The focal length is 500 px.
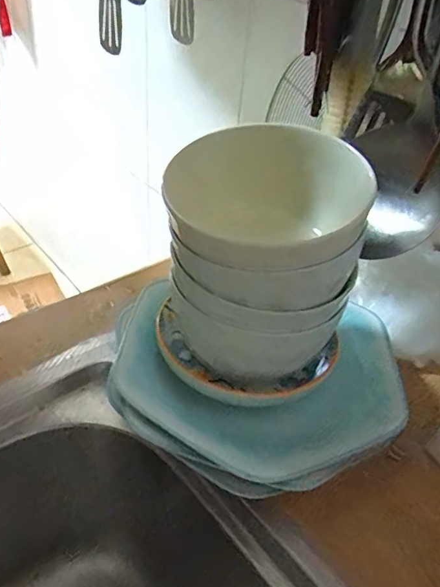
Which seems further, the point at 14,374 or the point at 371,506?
the point at 14,374

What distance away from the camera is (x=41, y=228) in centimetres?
162.0

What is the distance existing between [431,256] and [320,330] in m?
0.219

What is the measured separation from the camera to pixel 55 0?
1382 millimetres

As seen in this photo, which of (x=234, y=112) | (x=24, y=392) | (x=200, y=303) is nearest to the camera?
(x=200, y=303)

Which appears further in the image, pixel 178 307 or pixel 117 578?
pixel 117 578

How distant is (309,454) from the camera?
0.993ft

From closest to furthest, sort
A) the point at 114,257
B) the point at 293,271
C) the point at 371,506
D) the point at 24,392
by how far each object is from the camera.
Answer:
the point at 293,271 → the point at 371,506 → the point at 24,392 → the point at 114,257

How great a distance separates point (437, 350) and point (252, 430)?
7.61 inches

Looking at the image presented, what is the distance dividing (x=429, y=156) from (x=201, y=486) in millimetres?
266

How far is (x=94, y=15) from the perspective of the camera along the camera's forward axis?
132.9 cm

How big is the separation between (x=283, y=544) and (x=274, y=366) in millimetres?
106

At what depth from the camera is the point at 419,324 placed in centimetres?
42.6

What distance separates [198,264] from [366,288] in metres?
0.231

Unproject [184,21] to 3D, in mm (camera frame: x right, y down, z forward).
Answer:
(-39, -296, 541)

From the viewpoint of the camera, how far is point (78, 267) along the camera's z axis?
1590 millimetres

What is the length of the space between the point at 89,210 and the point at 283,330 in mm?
1269

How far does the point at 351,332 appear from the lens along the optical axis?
1.310 feet

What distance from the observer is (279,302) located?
0.903 feet

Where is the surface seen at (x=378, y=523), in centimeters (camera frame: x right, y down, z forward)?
(10.1, 14.7, 32.1)

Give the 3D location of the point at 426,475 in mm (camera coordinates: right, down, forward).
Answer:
(142, 125, 346)

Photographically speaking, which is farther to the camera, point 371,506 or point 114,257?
point 114,257

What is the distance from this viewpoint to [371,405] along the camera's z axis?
13.35 inches
